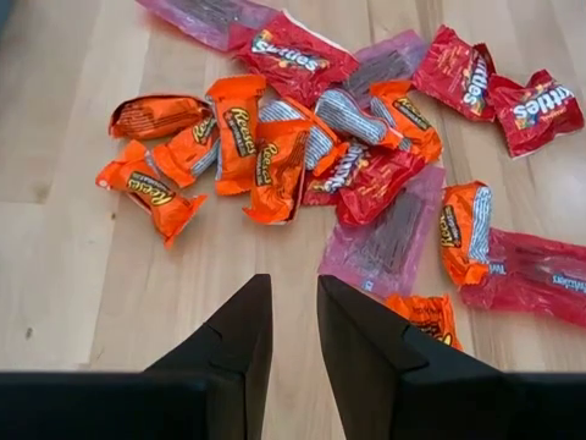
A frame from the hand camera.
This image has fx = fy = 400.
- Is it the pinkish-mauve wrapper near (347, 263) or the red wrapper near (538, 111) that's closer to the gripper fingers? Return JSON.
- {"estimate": "pinkish-mauve wrapper"}
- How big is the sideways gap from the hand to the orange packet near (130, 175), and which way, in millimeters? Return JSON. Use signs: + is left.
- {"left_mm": 96}
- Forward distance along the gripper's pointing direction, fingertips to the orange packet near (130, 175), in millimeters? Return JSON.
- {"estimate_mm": 149}
